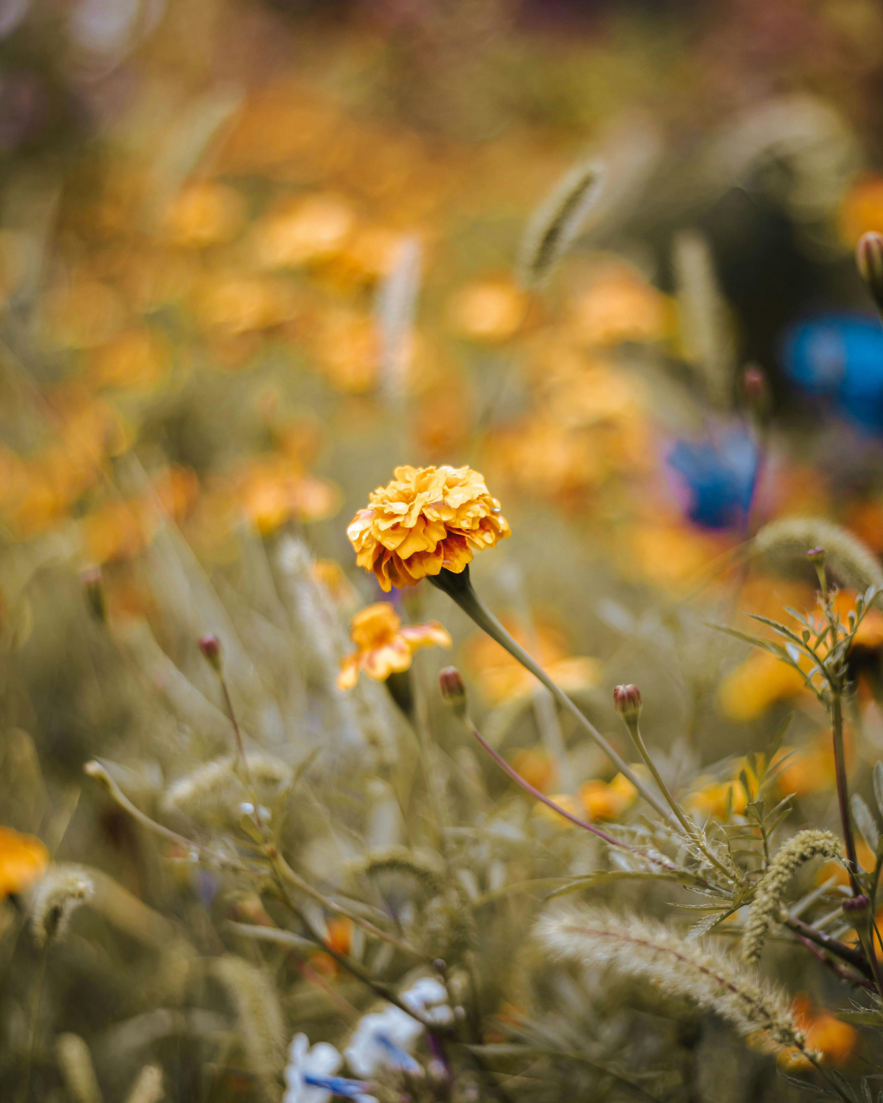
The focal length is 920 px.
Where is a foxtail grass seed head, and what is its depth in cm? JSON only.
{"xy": [673, 970], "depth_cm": 23.1}
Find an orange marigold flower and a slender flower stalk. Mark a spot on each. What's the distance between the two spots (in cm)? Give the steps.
Orange marigold flower: at (425, 524), depth ≈ 24.3 cm
Slender flower stalk: at (519, 653), depth ≈ 24.8 cm
Difference in the image plane ≈ 4.3 cm
Depth difference = 24.8 - 24.3 = 0.5 cm
Total distance = √(difference in the image plane² + depth difference²) = √(4.3² + 0.5²) = 4.3 cm
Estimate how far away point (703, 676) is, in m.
0.336
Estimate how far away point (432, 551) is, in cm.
23.8
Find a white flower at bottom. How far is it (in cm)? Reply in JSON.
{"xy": [383, 1042], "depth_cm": 29.9}
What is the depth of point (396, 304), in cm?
42.8
